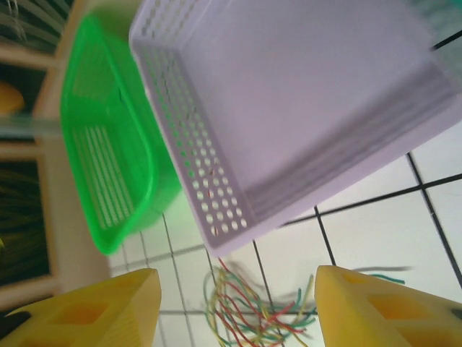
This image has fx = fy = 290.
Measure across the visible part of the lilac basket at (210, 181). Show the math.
Physical size ≈ 27.9 cm
Opposite edges: (163, 136), (429, 31)
Apparent size = √((429 - 163)² + (136 - 31)²) = 286 px
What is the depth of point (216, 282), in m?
0.412
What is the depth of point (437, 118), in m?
0.155
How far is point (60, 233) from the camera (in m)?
0.733
